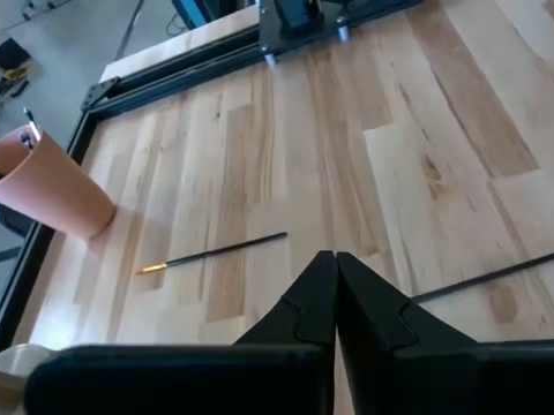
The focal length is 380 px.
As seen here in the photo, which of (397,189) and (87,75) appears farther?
(87,75)

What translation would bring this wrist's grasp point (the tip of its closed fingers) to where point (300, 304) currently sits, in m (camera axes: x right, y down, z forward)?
(-0.013, -0.001, -0.036)

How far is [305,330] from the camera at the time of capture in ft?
0.205

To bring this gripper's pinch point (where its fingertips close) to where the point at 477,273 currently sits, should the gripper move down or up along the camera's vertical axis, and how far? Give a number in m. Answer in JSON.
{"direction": "down", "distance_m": 0.029}

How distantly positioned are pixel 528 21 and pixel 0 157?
58.5 cm

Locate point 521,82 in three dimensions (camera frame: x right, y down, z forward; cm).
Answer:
(23.8, -12.2, 34.6)

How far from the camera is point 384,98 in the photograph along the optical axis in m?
0.406

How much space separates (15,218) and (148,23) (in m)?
3.260

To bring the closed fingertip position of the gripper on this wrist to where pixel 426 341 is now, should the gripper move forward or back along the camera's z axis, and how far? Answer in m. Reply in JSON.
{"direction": "back", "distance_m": 0.051}

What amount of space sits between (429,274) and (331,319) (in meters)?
0.238

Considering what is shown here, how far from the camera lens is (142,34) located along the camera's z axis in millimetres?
3183

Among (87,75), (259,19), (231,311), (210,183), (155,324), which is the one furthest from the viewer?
(87,75)

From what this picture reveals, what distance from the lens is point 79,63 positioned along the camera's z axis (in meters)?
3.341

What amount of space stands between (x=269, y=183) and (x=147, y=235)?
15.1 cm

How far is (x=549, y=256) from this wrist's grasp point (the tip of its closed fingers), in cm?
22.7

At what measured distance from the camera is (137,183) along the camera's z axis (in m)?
0.493

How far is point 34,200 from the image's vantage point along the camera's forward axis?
15.43 inches

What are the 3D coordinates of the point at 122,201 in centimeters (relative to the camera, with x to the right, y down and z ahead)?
(-19.3, -0.8, 48.4)

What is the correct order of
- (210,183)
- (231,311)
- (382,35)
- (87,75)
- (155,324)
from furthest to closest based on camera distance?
(87,75) > (382,35) > (210,183) > (155,324) > (231,311)

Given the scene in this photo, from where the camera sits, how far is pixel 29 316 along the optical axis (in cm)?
42.7

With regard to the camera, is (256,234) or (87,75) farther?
(87,75)

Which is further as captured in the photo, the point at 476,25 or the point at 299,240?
the point at 476,25

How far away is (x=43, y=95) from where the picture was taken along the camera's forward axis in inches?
126.69

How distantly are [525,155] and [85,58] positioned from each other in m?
3.777

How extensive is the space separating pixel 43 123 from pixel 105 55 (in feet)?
2.558

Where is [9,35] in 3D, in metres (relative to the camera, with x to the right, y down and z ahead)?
(-3.052, -1.977, 4.487)

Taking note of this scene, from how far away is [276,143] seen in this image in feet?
1.422
